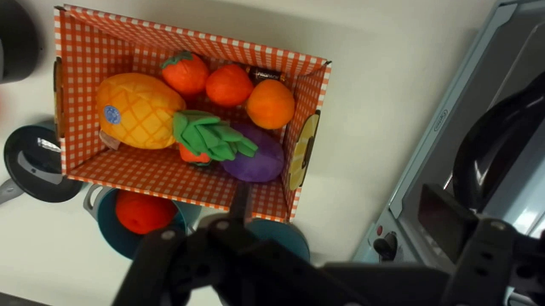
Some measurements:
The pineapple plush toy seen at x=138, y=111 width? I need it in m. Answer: That'd be about 0.088 m.
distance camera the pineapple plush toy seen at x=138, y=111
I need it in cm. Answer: It's roughly 32.4 cm from the lens.
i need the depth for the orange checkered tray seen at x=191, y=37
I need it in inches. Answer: 11.7 in, roughly.
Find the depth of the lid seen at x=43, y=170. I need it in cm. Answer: Around 41.5 cm.
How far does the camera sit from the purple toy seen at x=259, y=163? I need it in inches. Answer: That's 14.0 in.
